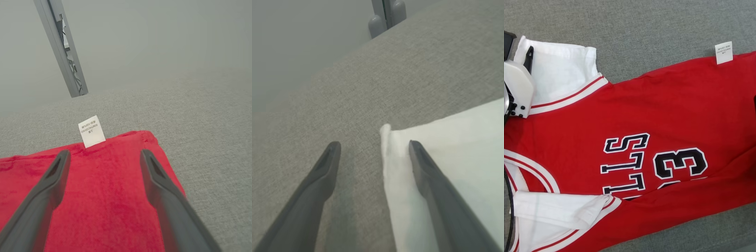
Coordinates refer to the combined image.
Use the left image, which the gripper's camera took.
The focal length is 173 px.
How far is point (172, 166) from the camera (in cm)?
17.4
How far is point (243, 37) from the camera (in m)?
0.56
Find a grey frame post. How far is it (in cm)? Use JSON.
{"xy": [60, 45], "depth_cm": 56.0}
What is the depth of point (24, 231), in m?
0.06
